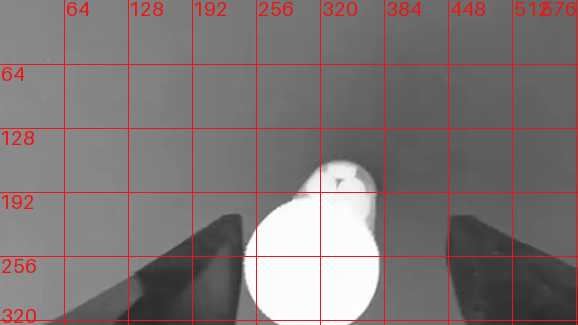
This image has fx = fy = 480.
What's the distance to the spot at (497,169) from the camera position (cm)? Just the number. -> 14.3
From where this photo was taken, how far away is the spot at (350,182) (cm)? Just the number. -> 13.6
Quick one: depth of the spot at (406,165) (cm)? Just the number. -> 14.8
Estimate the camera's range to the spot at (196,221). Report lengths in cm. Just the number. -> 16.5
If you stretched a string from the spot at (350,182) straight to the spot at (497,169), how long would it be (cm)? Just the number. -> 4.6
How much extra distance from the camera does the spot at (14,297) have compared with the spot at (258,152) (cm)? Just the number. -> 3.0
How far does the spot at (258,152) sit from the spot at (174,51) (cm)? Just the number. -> 4.2
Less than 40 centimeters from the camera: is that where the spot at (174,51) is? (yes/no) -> yes
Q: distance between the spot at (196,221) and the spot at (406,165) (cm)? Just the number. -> 7.3
